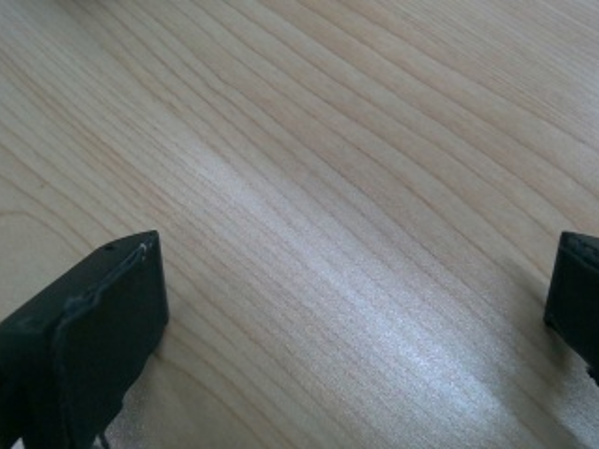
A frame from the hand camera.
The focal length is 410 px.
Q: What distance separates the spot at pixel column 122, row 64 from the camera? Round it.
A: That's 14 cm.
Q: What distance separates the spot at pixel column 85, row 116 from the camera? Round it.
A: That's 13 cm.
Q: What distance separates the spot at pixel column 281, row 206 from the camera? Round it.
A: That's 11 cm.
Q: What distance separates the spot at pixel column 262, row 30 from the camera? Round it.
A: That's 15 cm.
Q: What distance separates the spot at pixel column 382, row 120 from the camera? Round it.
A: That's 12 cm.
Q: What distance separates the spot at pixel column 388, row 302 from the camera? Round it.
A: That's 10 cm.
